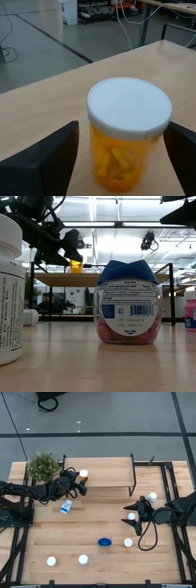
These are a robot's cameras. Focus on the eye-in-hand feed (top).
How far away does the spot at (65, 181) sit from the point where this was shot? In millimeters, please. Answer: 81
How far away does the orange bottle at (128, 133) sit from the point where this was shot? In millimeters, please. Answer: 79
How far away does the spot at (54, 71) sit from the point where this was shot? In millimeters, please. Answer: 2105
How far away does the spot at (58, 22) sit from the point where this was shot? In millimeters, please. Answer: 3607
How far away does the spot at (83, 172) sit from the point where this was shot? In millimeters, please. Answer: 129
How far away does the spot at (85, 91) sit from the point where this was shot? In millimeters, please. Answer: 209
